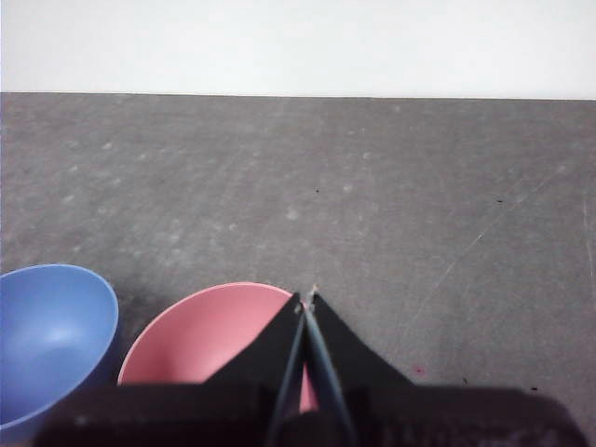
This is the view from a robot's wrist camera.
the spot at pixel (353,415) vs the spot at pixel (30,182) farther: The spot at pixel (30,182)
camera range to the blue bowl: 39.0 cm
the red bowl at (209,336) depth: 35.6 cm
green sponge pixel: Not in the image
